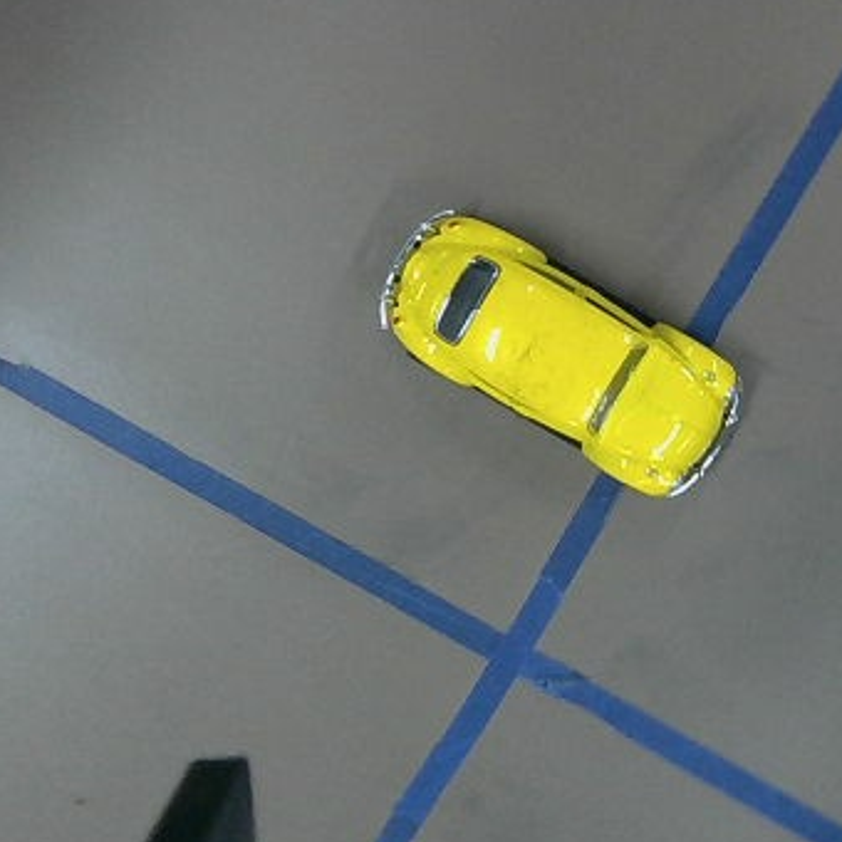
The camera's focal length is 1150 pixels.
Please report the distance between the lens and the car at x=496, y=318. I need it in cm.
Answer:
The car at x=496, y=318 sits about 32.4cm away.
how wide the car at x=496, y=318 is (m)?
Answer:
Looks like 0.044m.
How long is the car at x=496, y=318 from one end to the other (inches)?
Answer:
That's around 4.4in.
